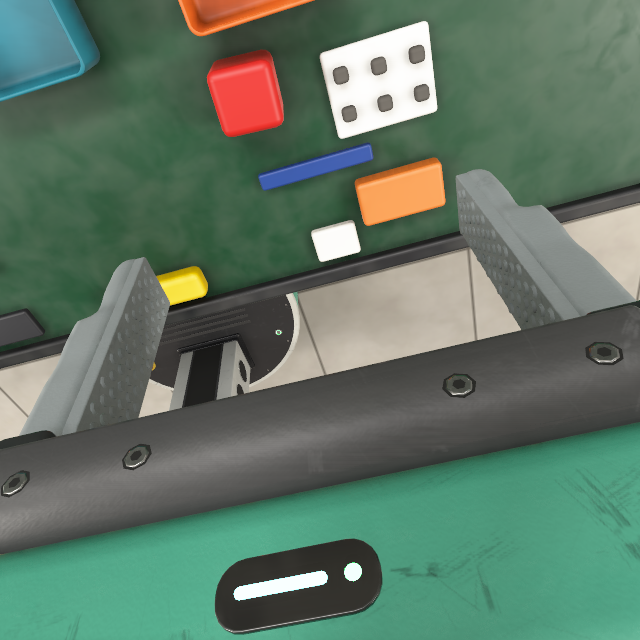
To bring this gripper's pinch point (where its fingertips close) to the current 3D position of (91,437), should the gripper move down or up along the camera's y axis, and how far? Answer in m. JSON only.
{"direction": "down", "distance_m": 0.045}

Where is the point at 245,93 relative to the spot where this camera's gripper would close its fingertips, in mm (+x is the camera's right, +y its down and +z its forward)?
(-57, -165, 252)

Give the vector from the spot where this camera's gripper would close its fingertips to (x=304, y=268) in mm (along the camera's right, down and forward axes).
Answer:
(-13, -36, 428)

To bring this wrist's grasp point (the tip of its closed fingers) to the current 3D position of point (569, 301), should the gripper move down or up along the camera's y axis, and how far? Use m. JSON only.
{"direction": "down", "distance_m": 0.022}

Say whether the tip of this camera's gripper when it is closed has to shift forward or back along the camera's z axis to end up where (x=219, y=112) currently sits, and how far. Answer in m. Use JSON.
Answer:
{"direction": "forward", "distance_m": 0.261}

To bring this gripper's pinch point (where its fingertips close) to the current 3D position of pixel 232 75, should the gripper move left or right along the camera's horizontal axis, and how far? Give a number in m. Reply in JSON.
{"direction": "left", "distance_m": 0.066}

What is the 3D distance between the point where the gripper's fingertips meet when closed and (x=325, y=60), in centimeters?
35.3

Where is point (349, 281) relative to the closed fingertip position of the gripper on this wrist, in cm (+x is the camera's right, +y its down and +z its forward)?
(10.7, -10.7, 153.1)

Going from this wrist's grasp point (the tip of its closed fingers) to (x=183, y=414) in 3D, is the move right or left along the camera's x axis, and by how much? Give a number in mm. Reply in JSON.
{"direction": "left", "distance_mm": 17}

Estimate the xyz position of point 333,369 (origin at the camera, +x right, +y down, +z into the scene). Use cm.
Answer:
(5.3, 19.5, 194.7)

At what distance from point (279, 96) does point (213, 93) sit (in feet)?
0.187

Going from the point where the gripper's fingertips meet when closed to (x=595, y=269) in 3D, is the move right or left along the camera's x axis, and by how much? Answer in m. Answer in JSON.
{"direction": "right", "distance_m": 0.063}

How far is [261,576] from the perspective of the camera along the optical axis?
56 mm

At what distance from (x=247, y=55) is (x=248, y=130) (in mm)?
63

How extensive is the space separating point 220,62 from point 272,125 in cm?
6.9

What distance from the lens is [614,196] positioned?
0.545 metres

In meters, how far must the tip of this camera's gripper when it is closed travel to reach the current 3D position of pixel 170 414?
0.093

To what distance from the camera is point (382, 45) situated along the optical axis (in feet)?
1.451

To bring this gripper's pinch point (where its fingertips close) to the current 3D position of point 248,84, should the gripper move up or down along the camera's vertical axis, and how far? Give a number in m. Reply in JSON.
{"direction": "up", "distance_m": 0.170}

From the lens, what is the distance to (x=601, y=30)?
17.89 inches
